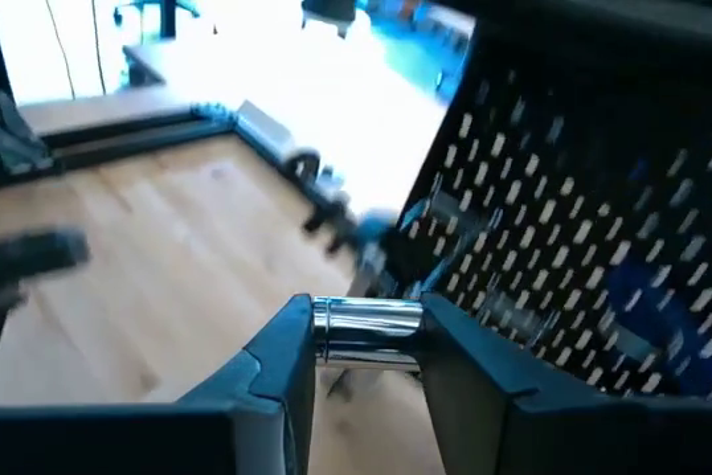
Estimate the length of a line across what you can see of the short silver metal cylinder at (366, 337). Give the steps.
Physical size ~ 1.6 cm
Endpoints: (366, 368), (368, 298)
Apparent size = sqrt((368 - 366)**2 + (368 - 298)**2) = 70 px
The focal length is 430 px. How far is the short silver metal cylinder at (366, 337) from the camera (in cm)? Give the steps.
Depth = focal length * physical size / apparent size = 430 * 1.6 / 70 = 9.8 cm
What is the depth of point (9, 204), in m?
0.51
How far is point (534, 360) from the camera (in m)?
0.07
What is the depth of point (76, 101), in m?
0.67
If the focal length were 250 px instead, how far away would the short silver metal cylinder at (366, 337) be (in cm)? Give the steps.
Depth = focal length * physical size / apparent size = 250 * 1.6 / 70 = 5.7 cm
